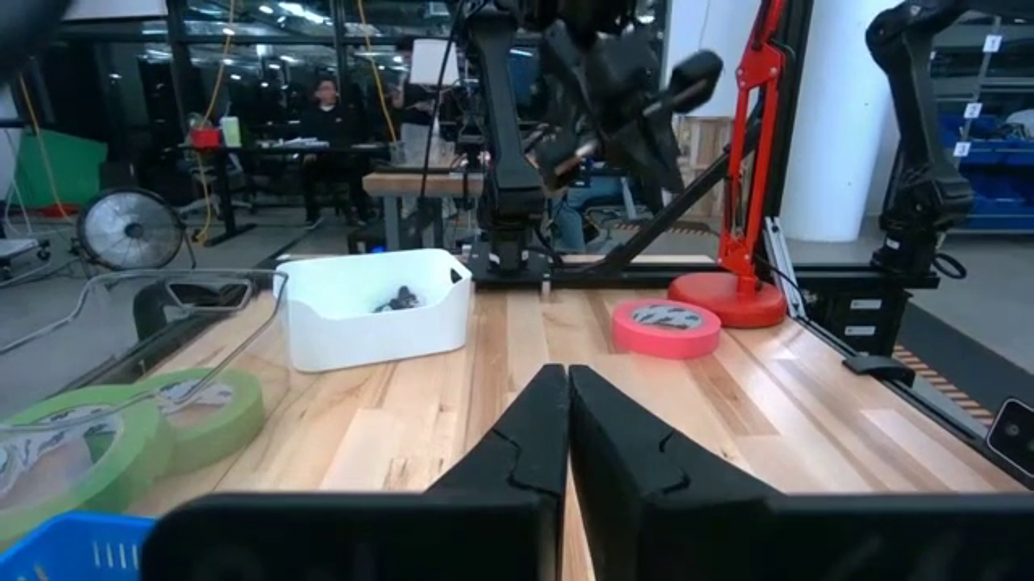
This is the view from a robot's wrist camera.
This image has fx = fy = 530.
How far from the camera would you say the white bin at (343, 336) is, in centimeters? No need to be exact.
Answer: It's about 51 centimeters away.
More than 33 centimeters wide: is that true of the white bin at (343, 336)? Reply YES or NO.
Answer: NO.
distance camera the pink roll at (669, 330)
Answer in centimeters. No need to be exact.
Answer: Around 56 centimeters.
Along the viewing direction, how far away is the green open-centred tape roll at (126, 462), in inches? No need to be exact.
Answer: Estimated at 12 inches.
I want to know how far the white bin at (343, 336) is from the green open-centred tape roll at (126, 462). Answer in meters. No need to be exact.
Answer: The distance is about 0.21 meters.
